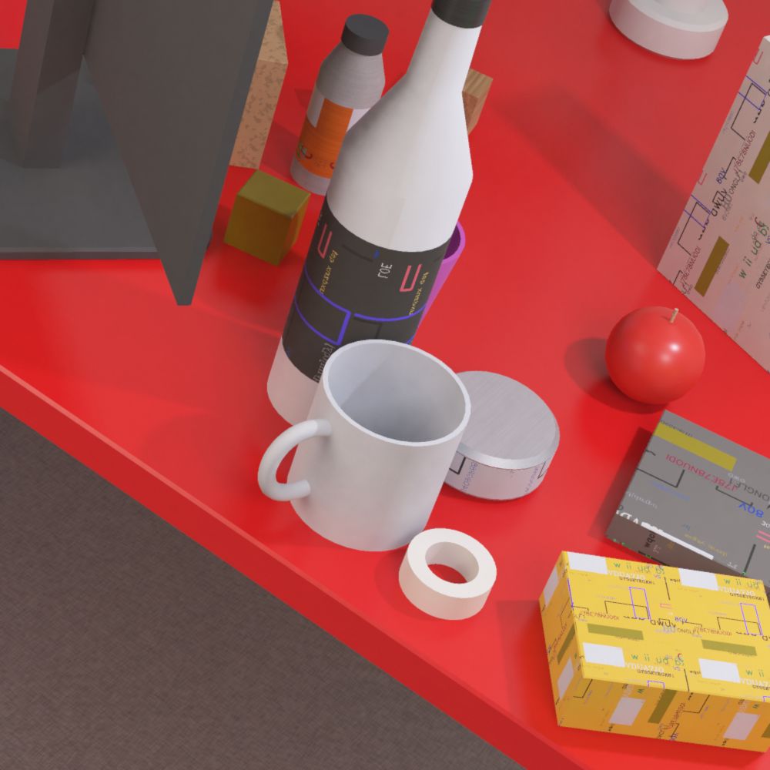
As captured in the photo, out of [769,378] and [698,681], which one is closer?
[698,681]

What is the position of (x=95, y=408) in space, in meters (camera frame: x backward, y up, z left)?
(-1.194, -0.014, 0.170)

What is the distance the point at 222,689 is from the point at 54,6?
1.008 meters

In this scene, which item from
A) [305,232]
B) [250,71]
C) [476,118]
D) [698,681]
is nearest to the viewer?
[250,71]

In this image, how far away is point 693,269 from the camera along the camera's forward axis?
1426 millimetres

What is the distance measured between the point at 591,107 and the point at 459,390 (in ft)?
1.638

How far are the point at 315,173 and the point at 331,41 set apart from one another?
0.201 meters

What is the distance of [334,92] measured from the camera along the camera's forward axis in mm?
1359

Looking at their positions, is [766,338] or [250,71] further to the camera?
[766,338]

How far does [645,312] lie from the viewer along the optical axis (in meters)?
1.315

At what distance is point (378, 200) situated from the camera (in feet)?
3.655

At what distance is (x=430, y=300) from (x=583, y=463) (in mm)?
141

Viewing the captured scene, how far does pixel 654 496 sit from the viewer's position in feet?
4.055

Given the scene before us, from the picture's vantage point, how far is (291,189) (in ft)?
4.375

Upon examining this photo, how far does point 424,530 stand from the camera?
119.3 cm

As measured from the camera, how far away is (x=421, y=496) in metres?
1.151

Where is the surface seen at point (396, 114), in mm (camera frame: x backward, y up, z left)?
(-1101, 147, -6)
